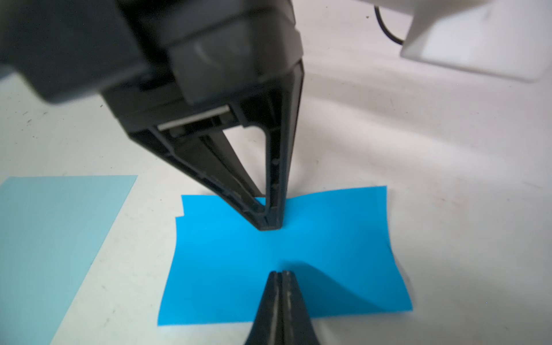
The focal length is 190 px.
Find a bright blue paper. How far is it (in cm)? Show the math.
Location: (330, 243)
Edges: (173, 260), (390, 250)
Span in pixels = √((390 − 173)² + (260 − 250)²) = 217 px
True span ≈ 12.1 cm
Distance from the camera = focal length × true span / span in pixels = 190 × 12.1 / 217 = 10.6 cm
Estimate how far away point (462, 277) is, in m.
0.095
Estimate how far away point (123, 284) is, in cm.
10.8
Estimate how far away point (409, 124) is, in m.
0.150
